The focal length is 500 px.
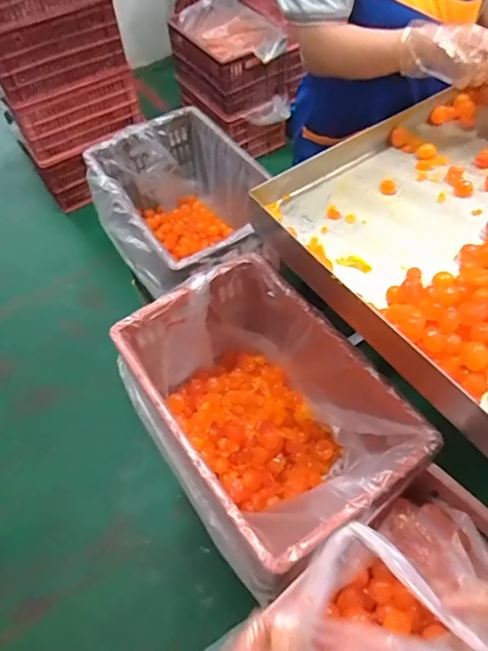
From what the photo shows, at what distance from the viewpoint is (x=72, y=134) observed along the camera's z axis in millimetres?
1886

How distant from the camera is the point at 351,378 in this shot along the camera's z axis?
0.805m

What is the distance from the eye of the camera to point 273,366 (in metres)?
1.007

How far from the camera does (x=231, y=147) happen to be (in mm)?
1156

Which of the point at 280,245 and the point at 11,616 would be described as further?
the point at 11,616

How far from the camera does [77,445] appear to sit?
75.04 inches

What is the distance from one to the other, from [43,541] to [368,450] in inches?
53.90

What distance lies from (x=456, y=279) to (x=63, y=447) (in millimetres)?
1614

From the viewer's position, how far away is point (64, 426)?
6.227 ft

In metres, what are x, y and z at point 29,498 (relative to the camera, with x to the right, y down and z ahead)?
(-0.760, 0.614, 1.771)

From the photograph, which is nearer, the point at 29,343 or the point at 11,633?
the point at 11,633

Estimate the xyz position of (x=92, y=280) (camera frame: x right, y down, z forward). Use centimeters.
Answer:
(-57.9, -17.4, 191.5)

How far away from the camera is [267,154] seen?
7.405 feet

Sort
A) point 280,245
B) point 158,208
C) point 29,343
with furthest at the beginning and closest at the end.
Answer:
1. point 29,343
2. point 158,208
3. point 280,245

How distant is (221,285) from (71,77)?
1.269 m

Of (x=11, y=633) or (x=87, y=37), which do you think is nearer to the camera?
(x=11, y=633)

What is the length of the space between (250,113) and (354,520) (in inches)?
70.18

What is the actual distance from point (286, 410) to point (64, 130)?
4.849ft

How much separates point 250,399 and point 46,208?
5.002 feet

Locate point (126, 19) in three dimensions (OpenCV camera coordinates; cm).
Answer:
(-57.6, -150.2, 245.5)

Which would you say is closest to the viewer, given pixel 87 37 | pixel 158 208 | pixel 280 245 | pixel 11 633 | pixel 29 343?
pixel 280 245

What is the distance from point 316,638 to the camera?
21.55 inches

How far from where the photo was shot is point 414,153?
90.1cm
